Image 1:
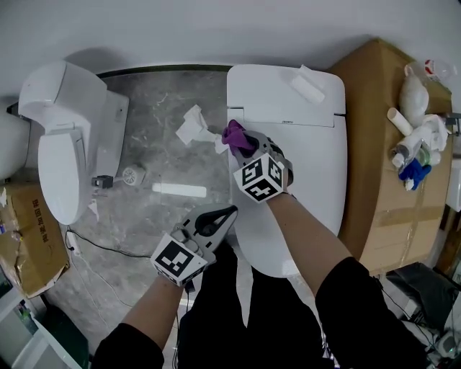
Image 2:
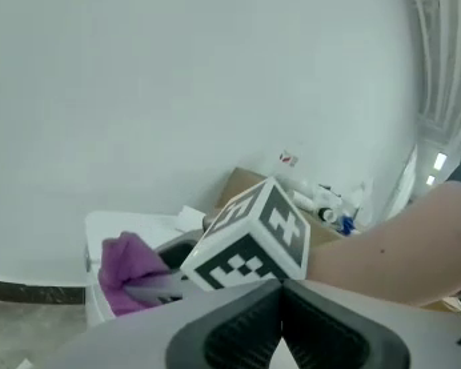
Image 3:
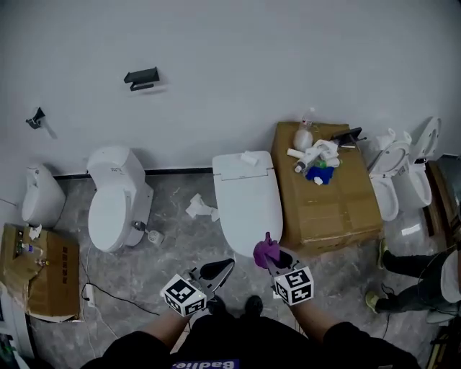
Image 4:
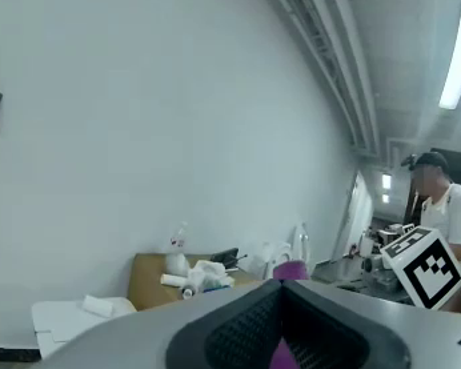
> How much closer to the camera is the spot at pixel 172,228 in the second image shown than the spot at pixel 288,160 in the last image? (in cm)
122.9
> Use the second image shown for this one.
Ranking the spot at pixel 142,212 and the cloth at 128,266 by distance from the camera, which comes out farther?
spot at pixel 142,212
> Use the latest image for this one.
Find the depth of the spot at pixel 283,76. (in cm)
142.2
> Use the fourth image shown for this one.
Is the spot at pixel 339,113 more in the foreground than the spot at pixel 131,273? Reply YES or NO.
NO
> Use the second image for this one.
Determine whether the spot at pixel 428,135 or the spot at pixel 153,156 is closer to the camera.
spot at pixel 153,156
